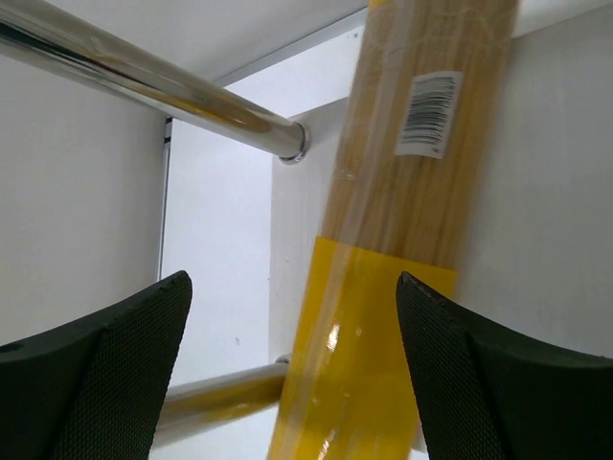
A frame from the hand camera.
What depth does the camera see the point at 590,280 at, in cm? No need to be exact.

15 centimetres.

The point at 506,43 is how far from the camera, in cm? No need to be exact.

17 centimetres.

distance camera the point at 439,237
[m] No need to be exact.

0.17 metres.

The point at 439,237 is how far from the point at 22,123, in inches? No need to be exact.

19 inches.

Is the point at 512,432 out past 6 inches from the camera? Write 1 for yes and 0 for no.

0

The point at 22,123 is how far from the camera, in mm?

425 millimetres.

